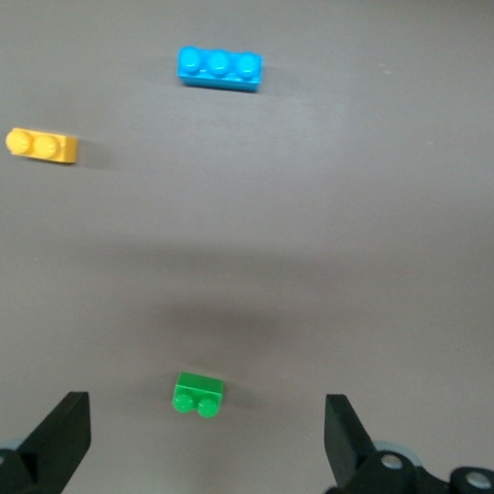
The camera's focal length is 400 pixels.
Tell me how far into the scene the green brick at (198, 393) sits, measured from the camera. Give it in meters. Return JSON.
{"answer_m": 0.525}
Tell me how far into the scene the block at (221, 69) sits, measured from the camera. Give it in meters. Return JSON.
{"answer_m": 0.439}
In the wrist cam, what up/down offset separates the end effector's pointing axis from the block at (221, 69) (meters)? Return JSON. Positive means up.
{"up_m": 0.238}
Before grasping the green brick at (198, 393), should you move the gripper right? Return JSON.
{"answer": false}
